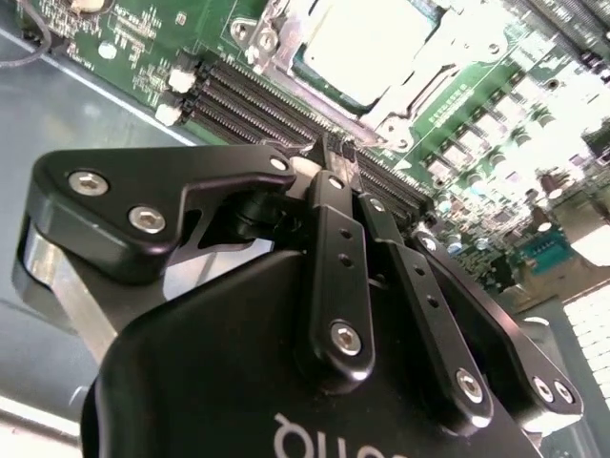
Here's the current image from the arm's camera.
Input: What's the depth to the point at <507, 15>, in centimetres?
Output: 15.1 cm
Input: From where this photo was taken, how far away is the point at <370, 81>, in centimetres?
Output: 17.0 cm
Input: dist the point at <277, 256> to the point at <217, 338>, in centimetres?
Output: 3.1 cm
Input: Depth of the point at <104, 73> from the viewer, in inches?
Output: 7.7 in
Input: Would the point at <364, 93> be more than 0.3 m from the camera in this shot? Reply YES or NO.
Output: NO
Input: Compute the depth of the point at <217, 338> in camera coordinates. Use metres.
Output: 0.065 m
